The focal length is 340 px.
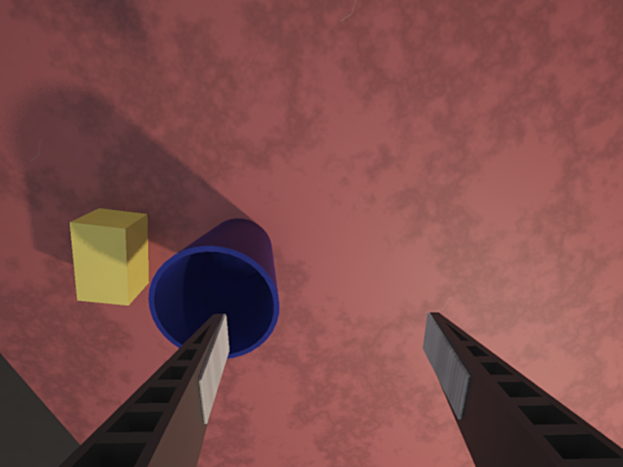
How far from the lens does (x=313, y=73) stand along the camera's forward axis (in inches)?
8.81

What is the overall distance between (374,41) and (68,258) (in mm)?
268

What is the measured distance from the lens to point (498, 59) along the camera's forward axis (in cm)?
22.4

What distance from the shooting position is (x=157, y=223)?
0.835ft

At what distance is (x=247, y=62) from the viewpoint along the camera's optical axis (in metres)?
0.221

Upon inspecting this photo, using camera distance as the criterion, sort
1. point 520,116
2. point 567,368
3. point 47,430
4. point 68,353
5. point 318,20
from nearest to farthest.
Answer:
point 318,20 → point 520,116 → point 68,353 → point 567,368 → point 47,430

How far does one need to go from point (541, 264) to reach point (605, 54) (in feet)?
0.495

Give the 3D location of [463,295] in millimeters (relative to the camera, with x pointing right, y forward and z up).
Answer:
(125, 282, -51)

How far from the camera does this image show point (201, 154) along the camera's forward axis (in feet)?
0.784

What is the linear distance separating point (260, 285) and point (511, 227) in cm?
19.6

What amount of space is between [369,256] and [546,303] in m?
0.158

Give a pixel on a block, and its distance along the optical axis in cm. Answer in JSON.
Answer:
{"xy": [110, 256], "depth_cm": 22.6}

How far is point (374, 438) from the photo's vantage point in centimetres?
33.2

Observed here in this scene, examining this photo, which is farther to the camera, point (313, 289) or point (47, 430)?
point (47, 430)

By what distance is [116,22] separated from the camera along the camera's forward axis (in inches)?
8.31

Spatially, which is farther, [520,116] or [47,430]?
[47,430]

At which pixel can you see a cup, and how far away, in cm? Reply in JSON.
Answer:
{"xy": [219, 287], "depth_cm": 24.8}

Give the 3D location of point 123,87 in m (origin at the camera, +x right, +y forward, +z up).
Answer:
(-0.122, 0.223, 0.095)

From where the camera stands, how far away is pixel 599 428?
33.7 centimetres
